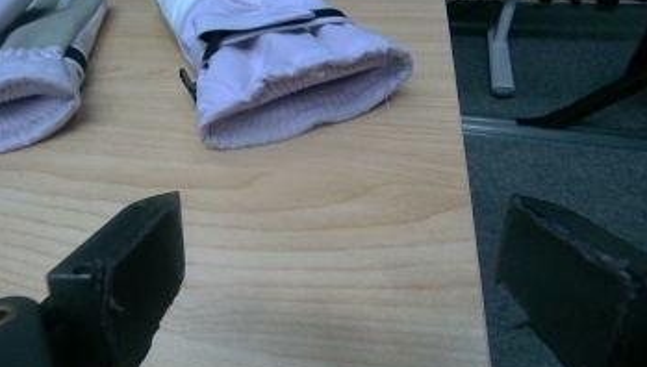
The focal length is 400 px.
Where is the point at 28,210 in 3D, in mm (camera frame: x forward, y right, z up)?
(178, -137, -12)

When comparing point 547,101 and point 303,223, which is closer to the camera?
point 303,223

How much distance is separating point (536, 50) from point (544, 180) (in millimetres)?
799

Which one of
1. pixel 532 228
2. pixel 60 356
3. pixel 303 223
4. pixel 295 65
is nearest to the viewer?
pixel 60 356

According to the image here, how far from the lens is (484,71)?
5.111 feet

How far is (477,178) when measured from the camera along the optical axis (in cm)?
113.0

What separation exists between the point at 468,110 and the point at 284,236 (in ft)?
4.341

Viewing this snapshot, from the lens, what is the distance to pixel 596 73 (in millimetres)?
1541

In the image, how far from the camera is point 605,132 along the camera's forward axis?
1.269 m

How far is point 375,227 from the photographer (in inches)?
6.52

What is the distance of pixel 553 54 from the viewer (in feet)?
5.418

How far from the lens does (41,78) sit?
20.1 cm

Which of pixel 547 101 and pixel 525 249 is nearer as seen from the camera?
pixel 525 249

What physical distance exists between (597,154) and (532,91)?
35.0 cm

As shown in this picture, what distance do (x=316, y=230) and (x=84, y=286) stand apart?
11.1 centimetres

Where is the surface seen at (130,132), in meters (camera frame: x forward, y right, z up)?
(0.221, -0.109, 0.029)

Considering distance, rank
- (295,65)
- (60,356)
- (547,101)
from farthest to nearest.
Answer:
(547,101) → (295,65) → (60,356)

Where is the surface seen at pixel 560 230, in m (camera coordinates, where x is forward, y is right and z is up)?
(0.076, 0.043, -0.009)

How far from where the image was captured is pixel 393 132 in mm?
214

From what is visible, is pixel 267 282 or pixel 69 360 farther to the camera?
pixel 267 282

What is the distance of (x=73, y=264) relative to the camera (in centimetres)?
6.1

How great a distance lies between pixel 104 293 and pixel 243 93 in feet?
0.470

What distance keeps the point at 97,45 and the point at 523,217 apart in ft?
1.104
